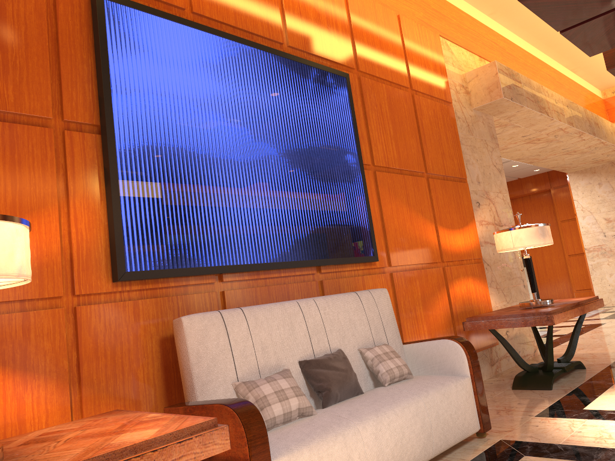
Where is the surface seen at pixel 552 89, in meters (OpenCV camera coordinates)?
(3.77, -1.84, 8.18)

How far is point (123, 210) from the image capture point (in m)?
2.49

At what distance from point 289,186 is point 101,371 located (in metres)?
1.55

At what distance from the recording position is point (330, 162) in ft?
12.1

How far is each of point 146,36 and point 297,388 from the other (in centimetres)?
195

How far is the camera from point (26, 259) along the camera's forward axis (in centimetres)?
152

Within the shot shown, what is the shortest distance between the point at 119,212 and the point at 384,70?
9.50 ft

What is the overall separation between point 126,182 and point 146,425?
3.98 feet

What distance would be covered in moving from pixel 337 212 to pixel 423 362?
1.11 m

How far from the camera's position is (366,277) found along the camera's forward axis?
380 cm

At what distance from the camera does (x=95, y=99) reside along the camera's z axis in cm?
257

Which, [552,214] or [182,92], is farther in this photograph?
[552,214]

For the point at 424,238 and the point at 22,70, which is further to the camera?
the point at 424,238

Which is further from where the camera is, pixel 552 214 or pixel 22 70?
pixel 552 214

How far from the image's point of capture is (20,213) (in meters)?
2.21

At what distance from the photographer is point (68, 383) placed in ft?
7.24

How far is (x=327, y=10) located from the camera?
13.7ft

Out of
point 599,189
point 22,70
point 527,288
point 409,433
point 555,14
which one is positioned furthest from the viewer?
point 599,189

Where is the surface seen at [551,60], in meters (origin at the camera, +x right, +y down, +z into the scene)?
(3.90, -2.38, 8.52)

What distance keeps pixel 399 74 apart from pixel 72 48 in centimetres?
299

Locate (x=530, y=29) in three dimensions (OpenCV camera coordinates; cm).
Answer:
(311, -251, 741)

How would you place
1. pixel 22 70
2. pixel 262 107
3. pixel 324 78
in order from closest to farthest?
pixel 22 70 < pixel 262 107 < pixel 324 78

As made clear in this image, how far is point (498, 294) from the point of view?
536 centimetres
